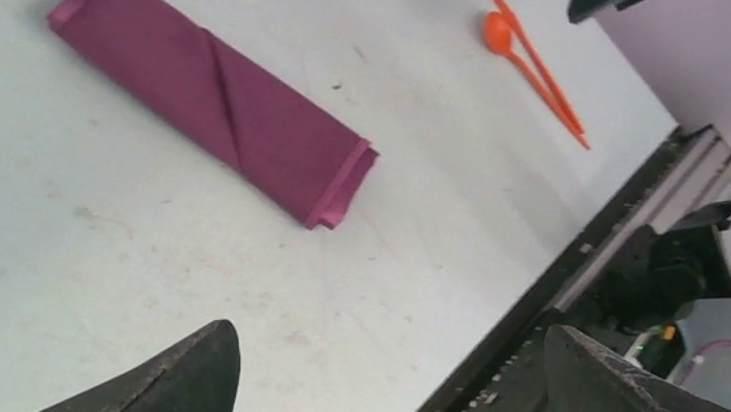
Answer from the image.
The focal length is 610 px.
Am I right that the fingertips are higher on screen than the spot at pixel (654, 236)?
no
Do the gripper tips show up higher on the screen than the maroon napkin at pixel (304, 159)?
no
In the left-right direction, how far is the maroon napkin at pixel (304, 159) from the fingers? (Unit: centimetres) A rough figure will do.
left 7 centimeters
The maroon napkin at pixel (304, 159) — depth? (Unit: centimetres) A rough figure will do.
48 centimeters
